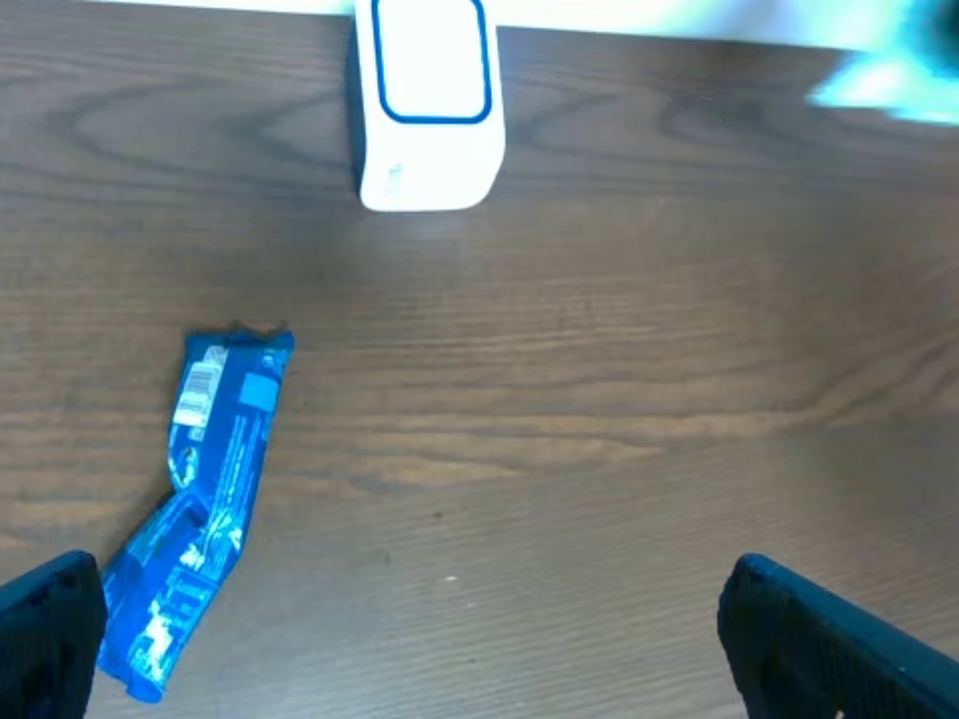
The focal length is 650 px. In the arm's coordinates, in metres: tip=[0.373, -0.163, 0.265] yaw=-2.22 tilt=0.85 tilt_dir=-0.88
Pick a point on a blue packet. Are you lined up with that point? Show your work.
Blue packet: at (166, 576)
Going straight down, the gripper lands at: (273, 603)
Offset right in the image ~ -0.052 m
Offset up in the image ~ 0.011 m
Image right, in the arm's axes = (cos(yaw), sin(yaw)) = (cos(-2.22), sin(-2.22)) = (-0.605, -0.797)
Image up, in the arm's axes = (-sin(yaw), cos(yaw)) = (0.797, -0.605)
Move = offset right * image right + offset up * image up = -0.052 * (-0.605, -0.797) + 0.011 * (0.797, -0.605) = (0.040, 0.035) m
New position = tip + move = (0.373, -0.163) + (0.040, 0.035) = (0.413, -0.128) m
Length of the move = sqrt(0.040**2 + 0.035**2) = 0.053 m
Lined up (within 0.02 m)? 0.053 >= 0.02, so no
